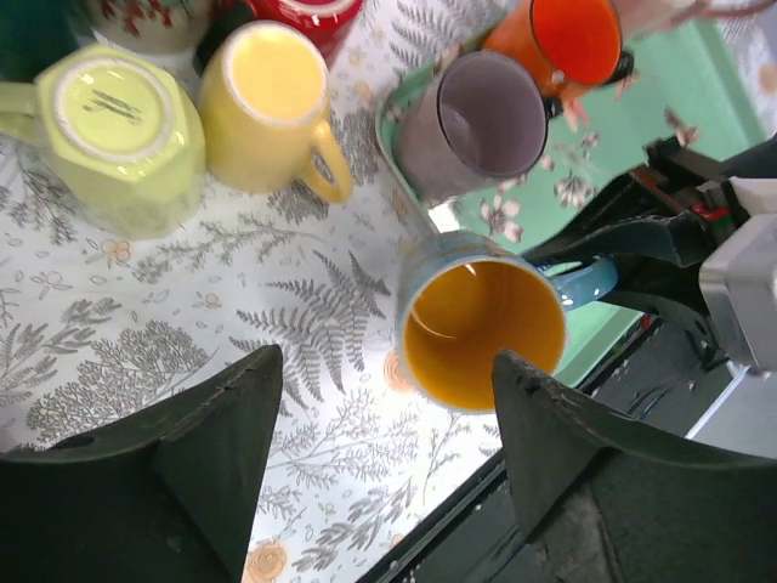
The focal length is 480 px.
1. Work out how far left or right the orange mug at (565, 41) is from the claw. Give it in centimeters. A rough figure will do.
right 15 cm
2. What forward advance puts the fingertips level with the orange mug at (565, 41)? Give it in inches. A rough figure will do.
14 in
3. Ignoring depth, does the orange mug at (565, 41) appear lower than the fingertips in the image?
no
